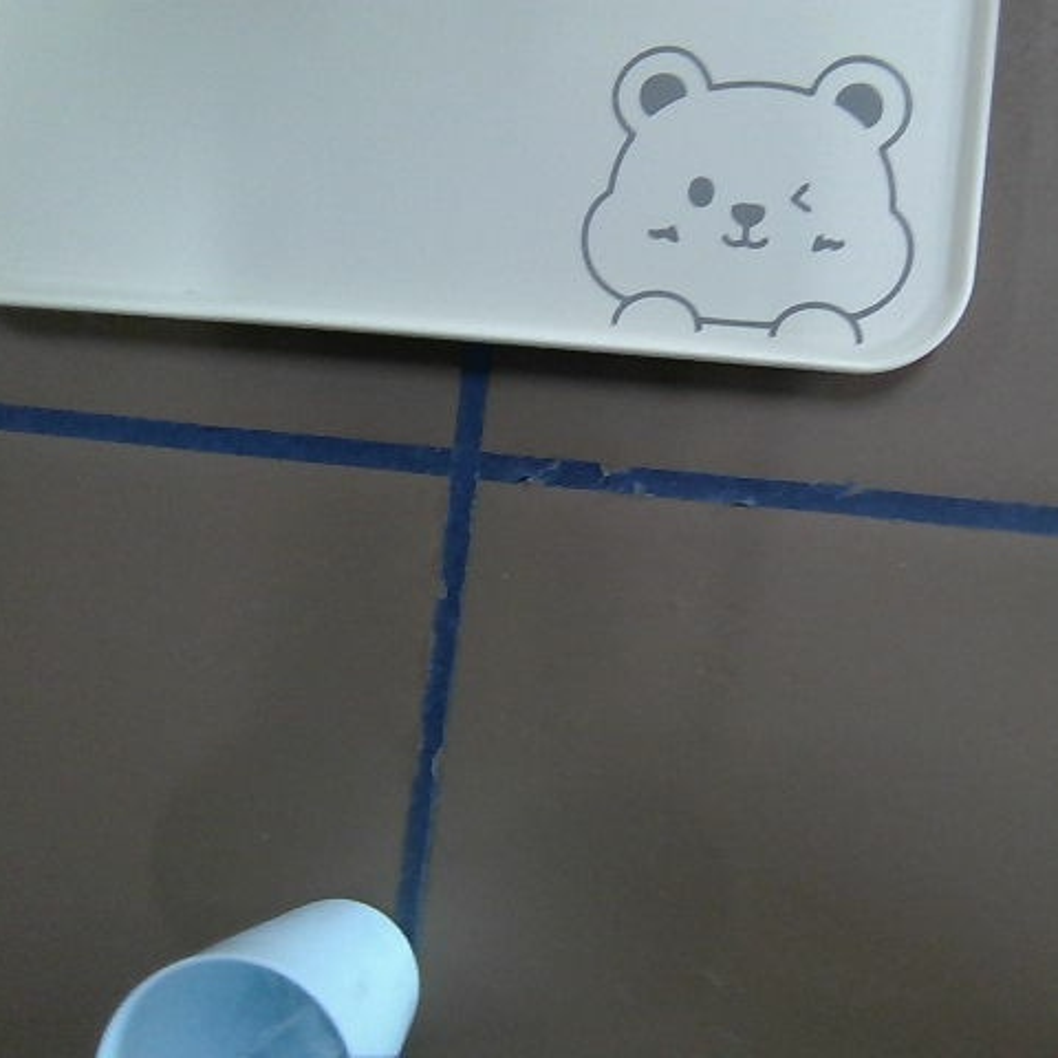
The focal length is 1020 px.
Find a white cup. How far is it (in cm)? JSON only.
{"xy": [318, 981], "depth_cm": 30.2}
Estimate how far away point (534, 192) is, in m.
0.371
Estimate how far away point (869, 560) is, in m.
0.355
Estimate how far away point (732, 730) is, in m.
0.356
